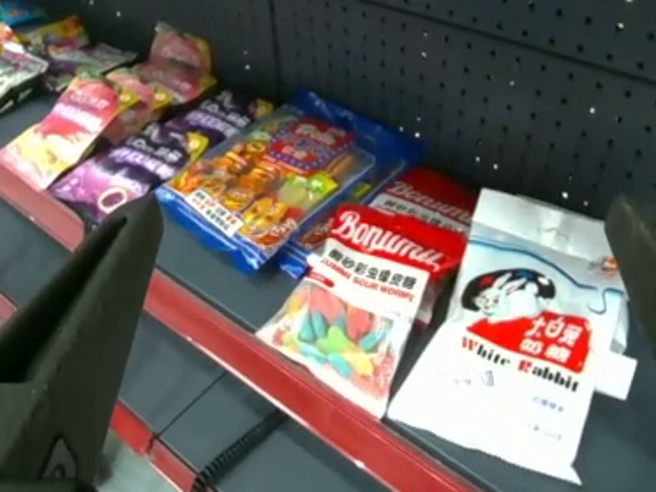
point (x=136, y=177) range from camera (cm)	63.0
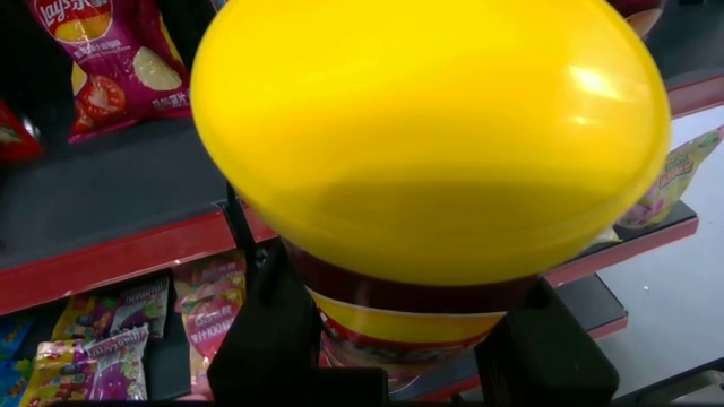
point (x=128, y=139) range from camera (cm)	43.1
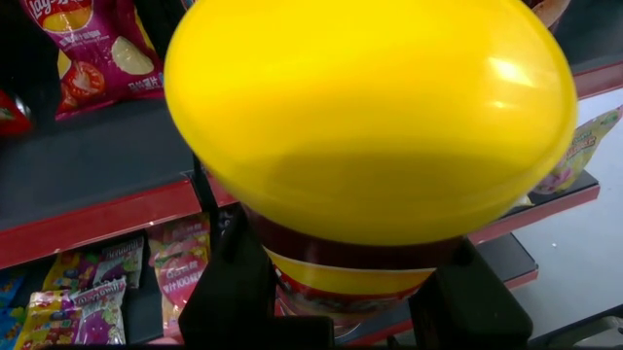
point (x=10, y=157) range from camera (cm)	39.0
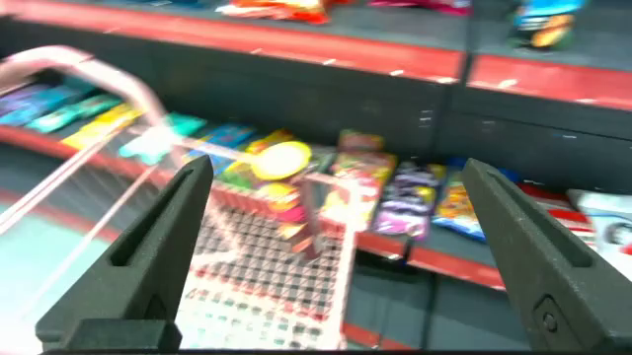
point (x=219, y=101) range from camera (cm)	98.9
